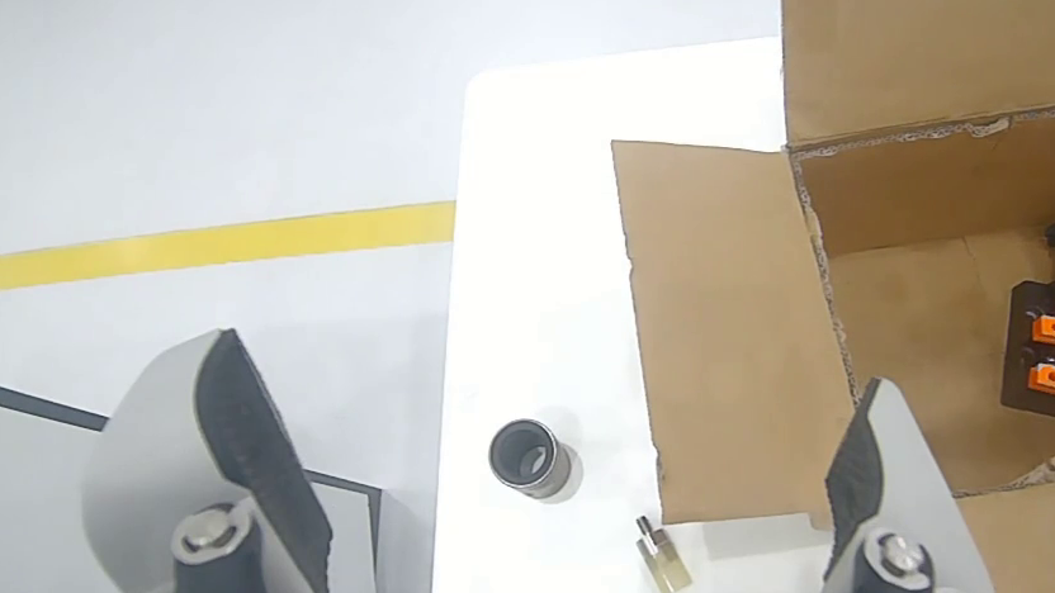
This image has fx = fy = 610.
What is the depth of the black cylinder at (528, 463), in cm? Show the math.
Actual size ≈ 5.0 cm
Endpoints: (508, 486), (555, 434)
Size in pixels = √((555 − 508)² + (486 − 434)²) = 70 px
Depth = focal length × actual size / size in pixels = 610 × 5.0 / 70 = 43.6 cm
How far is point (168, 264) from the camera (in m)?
1.362
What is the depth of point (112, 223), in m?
1.419
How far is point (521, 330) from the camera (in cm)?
55.4
